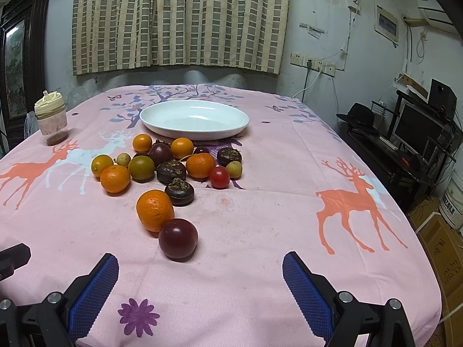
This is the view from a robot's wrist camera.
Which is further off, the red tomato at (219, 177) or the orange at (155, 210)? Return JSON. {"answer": "red tomato"}
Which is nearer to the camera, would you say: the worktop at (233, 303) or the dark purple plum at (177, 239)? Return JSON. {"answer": "worktop"}
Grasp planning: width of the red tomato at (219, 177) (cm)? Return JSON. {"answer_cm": 3.0}
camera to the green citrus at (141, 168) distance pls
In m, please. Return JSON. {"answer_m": 0.279}
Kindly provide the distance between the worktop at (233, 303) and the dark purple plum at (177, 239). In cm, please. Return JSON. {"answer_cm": 7.5}
